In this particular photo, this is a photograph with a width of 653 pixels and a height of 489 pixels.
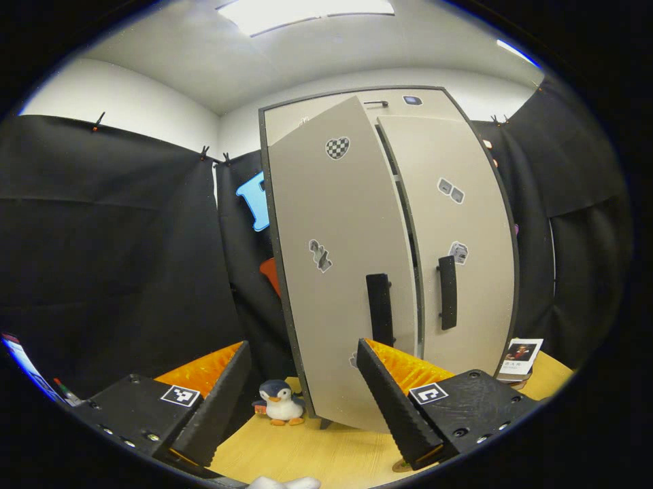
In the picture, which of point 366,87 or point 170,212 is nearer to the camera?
point 366,87

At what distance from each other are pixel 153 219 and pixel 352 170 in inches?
33.18

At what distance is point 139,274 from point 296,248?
2.298 ft

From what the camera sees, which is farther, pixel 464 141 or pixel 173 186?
pixel 173 186

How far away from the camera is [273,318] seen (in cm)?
99.7

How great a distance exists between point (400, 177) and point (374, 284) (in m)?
0.189

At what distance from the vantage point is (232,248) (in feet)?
3.370

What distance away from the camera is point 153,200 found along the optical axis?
2.253 feet

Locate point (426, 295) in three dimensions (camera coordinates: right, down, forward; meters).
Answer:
(0.158, 0.088, 0.305)

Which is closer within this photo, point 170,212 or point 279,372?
point 170,212

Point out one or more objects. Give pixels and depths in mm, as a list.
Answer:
- penguin toy [280, 402]: 497 mm
- beige cabinet [345, 272]: 332 mm

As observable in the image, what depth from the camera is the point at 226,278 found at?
96.1 cm

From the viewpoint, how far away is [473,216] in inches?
12.24

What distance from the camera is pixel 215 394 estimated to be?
0.222ft

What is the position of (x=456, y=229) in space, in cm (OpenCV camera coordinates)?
(21.4, -2.7, 31.0)

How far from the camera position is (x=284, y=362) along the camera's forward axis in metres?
0.984

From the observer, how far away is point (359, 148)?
30.0 centimetres

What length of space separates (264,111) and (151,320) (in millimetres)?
924
